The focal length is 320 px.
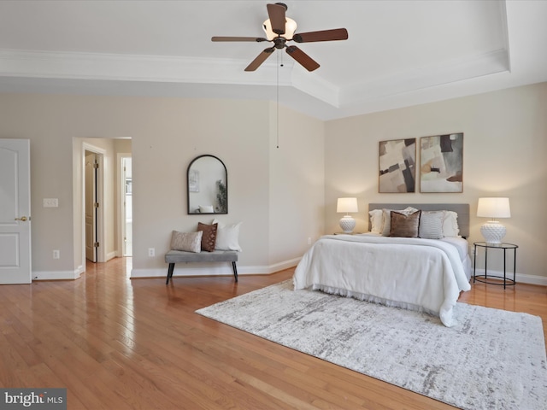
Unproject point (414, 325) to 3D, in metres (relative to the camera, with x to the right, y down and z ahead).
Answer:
(1.27, 1.09, 2.88)

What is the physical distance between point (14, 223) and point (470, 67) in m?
6.50

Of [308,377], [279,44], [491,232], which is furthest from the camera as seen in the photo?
[491,232]

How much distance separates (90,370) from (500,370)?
2.74 meters

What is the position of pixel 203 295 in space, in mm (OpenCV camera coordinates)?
(-842, 1090, 3844)

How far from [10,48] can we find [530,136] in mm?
6754

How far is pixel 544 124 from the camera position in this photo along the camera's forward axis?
4.24m

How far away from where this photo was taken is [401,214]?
4641 millimetres

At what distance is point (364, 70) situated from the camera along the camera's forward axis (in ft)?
15.1

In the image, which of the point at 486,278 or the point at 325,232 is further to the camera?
the point at 325,232

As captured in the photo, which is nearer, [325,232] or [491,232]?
[491,232]

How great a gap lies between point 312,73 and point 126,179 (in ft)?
13.7

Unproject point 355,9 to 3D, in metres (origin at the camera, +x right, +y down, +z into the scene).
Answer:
(0.80, -1.92, 3.12)

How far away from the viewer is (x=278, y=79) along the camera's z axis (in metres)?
4.25

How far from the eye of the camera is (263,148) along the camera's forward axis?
493 cm

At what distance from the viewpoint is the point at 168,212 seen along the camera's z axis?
188 inches

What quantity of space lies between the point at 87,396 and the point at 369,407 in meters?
1.63

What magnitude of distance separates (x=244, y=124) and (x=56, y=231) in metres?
3.16

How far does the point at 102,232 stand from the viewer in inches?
229

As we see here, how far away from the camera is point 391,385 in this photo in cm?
199

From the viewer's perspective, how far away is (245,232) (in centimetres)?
494

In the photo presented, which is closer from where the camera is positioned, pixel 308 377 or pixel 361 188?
pixel 308 377

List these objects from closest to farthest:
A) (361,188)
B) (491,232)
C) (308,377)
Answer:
(308,377), (491,232), (361,188)
